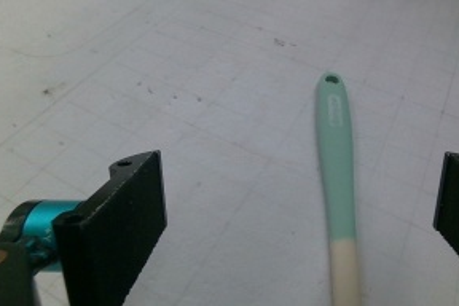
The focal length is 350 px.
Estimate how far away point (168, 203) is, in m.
0.159
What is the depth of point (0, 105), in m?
0.193
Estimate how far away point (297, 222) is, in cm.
15.5
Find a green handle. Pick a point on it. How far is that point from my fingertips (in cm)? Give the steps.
Where the fingertips would meet: at (295, 175), depth ≈ 11.4 cm
Green handle: at (332, 112), depth ≈ 19.0 cm
Ahead = object depth − fingertip depth = 19.0 − 11.4 = 7.6 cm
Right of the fingertips ≈ 2.7 cm
Down from the fingertips ≈ -3.0 cm
Distance = √(ahead² + right² + down²) = √(7.6² + 2.7² + (-3.0)²) = 8.6 cm
